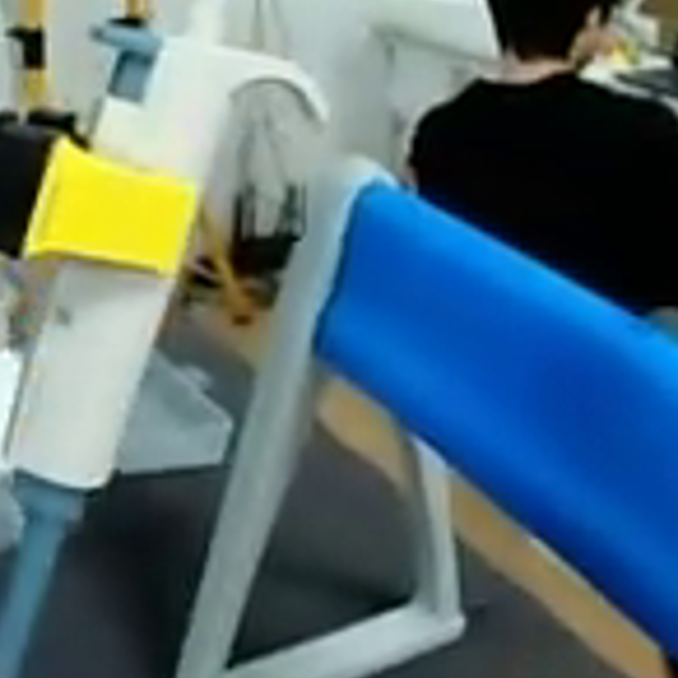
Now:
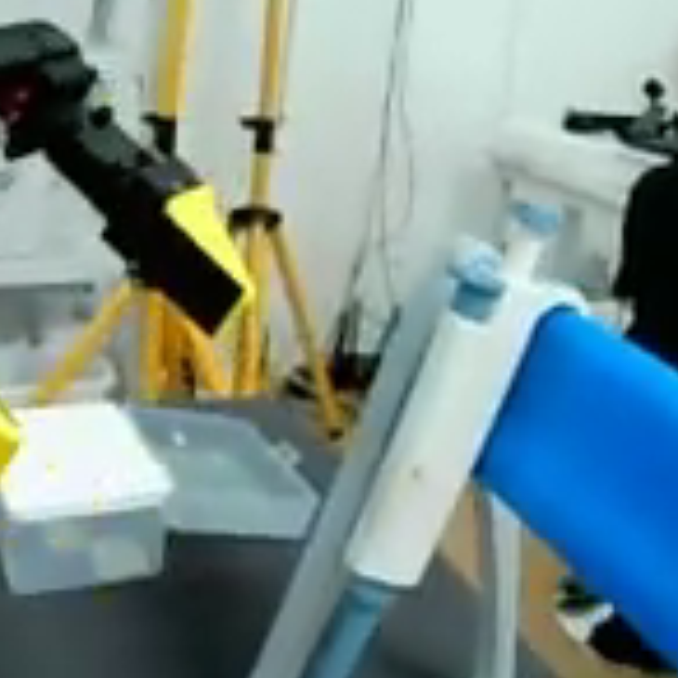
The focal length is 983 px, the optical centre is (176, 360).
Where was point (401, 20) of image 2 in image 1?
out of view
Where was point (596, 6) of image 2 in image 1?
out of view
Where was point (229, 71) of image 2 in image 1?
out of view
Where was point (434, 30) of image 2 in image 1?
out of view
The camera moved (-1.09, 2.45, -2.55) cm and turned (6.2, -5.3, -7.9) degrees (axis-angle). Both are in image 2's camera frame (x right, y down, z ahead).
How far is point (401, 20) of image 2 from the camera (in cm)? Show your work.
Same point in image 1: out of view, so can't triangulate
Depth by eye ≈ 253.2 cm
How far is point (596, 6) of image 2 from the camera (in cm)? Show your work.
Same point in image 1: out of view, so can't triangulate
Depth by eye ≈ 274.7 cm
